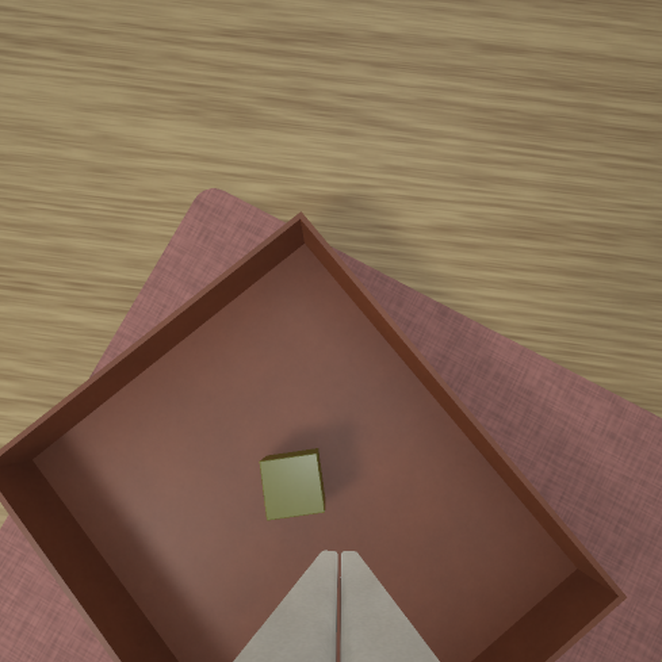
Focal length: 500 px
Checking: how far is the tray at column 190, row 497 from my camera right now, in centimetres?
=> Approx. 26.9 cm.
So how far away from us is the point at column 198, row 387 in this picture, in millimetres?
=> Approx. 278 mm.
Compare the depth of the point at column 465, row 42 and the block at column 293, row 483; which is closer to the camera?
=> The block at column 293, row 483.
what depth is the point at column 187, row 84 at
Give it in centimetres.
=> Approx. 31.1 cm.
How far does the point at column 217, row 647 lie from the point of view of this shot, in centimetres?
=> Approx. 25.8 cm.
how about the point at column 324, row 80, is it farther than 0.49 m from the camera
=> Nope.
